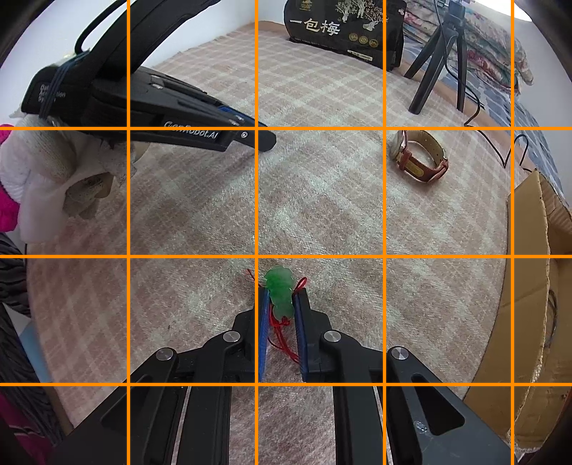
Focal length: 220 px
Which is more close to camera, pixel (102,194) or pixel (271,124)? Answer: pixel (102,194)
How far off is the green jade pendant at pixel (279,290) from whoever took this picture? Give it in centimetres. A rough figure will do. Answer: 12
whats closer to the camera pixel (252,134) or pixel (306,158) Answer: pixel (252,134)
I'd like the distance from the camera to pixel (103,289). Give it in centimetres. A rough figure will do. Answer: 13
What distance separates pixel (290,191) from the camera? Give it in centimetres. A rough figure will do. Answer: 16
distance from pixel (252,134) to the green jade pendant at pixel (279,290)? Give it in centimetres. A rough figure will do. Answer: 11
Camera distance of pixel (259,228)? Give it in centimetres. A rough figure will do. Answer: 15
